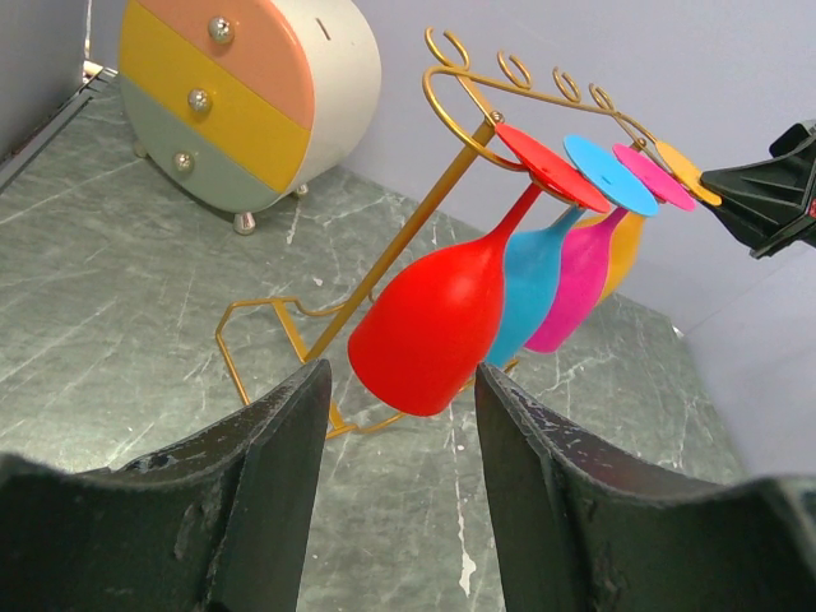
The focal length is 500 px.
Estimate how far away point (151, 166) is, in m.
0.595
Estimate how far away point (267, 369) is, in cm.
50.0
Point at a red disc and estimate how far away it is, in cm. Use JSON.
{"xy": [545, 165], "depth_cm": 25.1}
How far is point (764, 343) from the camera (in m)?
0.927
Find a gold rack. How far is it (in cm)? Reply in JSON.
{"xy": [386, 260], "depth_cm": 37.0}
